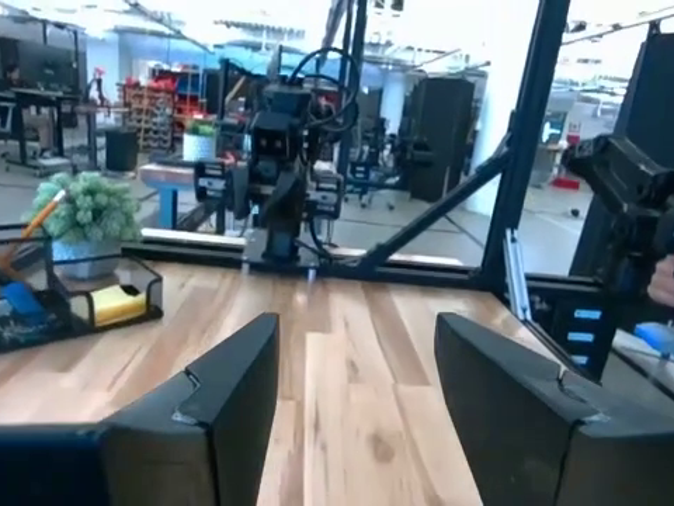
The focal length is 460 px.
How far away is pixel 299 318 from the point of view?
60.8cm

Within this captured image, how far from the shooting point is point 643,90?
103.91 inches

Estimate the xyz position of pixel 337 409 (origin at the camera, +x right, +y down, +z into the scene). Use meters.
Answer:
(0.000, 0.147, 0.427)

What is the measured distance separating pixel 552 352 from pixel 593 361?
0.995ft

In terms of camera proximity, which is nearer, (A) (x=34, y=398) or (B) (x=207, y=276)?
(A) (x=34, y=398)

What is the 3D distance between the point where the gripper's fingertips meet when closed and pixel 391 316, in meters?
0.55

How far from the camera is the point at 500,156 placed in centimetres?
73.7

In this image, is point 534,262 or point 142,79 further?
point 142,79

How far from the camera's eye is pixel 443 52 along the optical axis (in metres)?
4.35

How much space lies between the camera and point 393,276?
784 millimetres

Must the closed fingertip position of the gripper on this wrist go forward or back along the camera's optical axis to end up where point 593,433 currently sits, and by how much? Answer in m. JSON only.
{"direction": "back", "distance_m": 0.053}

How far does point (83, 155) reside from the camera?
171.75 inches

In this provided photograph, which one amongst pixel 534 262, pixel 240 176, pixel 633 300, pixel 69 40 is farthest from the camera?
pixel 69 40

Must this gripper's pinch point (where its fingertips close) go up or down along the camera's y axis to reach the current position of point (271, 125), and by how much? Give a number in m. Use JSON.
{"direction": "up", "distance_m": 0.179}

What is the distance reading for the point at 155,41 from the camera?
419.9 centimetres

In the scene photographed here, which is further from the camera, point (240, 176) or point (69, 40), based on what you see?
point (69, 40)

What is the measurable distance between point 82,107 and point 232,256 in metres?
4.38

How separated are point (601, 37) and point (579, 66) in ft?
0.96

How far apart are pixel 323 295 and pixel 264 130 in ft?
0.87

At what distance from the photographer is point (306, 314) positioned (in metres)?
0.62

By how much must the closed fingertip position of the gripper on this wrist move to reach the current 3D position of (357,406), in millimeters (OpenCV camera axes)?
(12, 127, 323)

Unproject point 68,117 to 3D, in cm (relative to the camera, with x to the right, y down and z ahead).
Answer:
(-257.6, -129.7, 426.5)

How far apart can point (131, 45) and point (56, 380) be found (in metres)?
4.62

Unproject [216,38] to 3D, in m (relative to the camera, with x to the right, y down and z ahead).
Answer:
(-1.107, -1.970, 4.153)

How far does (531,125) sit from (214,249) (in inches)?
22.21

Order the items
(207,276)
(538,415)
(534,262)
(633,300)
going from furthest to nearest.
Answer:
(534,262) > (633,300) > (207,276) > (538,415)

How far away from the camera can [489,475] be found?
0.08 m
